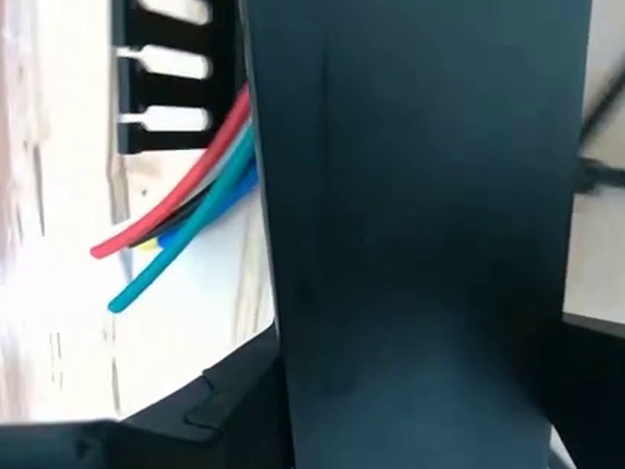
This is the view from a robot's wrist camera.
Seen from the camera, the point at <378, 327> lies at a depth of 3.1 inches.
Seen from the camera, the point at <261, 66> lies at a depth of 2.7 inches.
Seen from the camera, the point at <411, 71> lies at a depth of 2.7 inches.
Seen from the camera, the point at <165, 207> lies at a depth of 6.7 inches.
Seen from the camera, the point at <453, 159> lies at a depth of 2.8 inches.
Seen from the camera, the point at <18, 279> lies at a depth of 8.6 inches.
